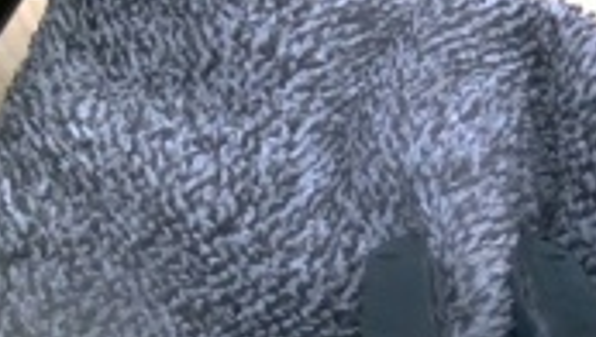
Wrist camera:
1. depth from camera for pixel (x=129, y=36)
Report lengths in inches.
4.6
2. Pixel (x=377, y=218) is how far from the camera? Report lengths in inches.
4.1
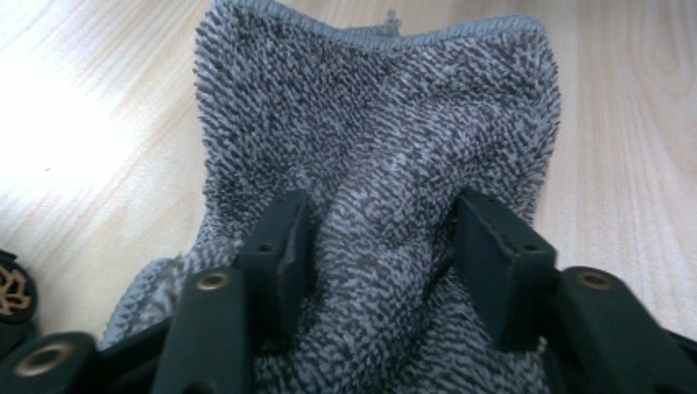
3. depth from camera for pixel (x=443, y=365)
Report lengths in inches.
2.8
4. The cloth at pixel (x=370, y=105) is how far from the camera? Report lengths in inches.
3.8
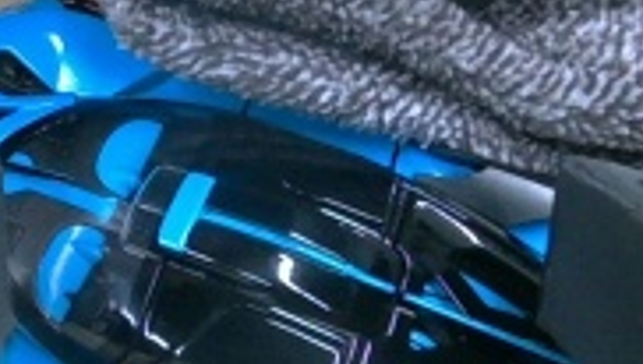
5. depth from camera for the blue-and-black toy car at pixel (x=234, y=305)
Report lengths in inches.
3.5
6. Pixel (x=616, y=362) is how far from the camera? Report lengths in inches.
3.2
